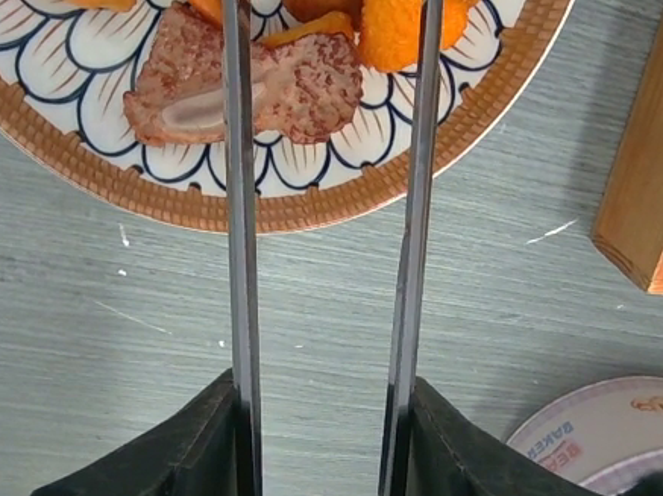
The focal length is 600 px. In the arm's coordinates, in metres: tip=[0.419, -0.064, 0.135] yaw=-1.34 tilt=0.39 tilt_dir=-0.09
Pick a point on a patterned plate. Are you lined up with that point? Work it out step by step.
Patterned plate: pixel (47, 65)
Going straight down, the gripper lands at: (288, 217)
Gap right in the picture ~ -0.079 m
Gap up in the picture ~ 0.063 m
Picture right, in the arm's axes = (cos(yaw), sin(yaw)) = (cos(-1.34), sin(-1.34)) = (0.229, -0.973)
Picture up, in the arm's axes = (-sin(yaw), cos(yaw)) = (0.973, 0.229)
Move = gap right * picture right + gap up * picture up = -0.079 * (0.229, -0.973) + 0.063 * (0.973, 0.229) = (0.043, 0.091) m
New position = tip + move = (0.419, -0.064) + (0.043, 0.091) = (0.462, 0.027) m
Length of the move = sqrt(0.043**2 + 0.091**2) = 0.101 m
Lined up (within 0.02 m)? 0.101 >= 0.02, so no
